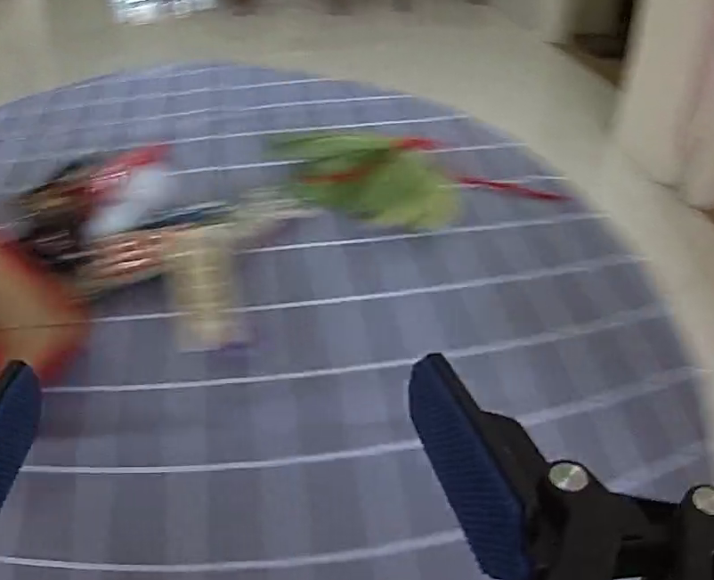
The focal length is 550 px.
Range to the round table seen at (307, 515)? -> 17.0 cm
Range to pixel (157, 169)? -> 28.4 cm
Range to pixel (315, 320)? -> 23.1 cm
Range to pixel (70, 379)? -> 19.6 cm
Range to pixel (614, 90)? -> 219.8 cm
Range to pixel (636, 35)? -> 154.6 cm
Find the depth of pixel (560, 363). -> 22.3 cm
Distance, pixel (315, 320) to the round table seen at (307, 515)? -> 8.7 cm
